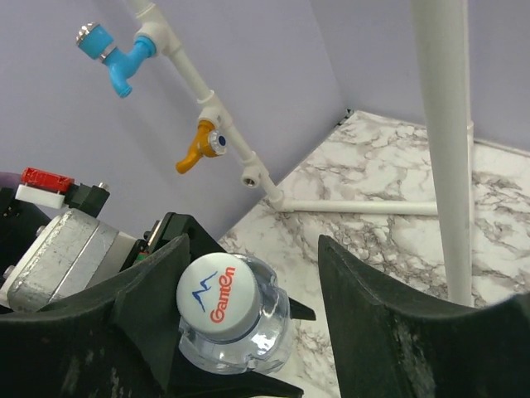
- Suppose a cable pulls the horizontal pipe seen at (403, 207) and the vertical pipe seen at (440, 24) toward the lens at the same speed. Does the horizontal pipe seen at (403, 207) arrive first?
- No
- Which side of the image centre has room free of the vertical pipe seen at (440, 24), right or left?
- Left
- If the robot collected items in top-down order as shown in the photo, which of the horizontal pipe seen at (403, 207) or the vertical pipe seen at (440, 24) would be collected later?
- The horizontal pipe
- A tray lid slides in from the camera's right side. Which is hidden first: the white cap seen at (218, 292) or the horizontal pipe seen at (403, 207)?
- The horizontal pipe
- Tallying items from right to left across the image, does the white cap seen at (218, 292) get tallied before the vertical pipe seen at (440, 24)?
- No
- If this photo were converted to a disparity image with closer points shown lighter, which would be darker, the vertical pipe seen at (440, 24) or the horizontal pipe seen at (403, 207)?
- The horizontal pipe
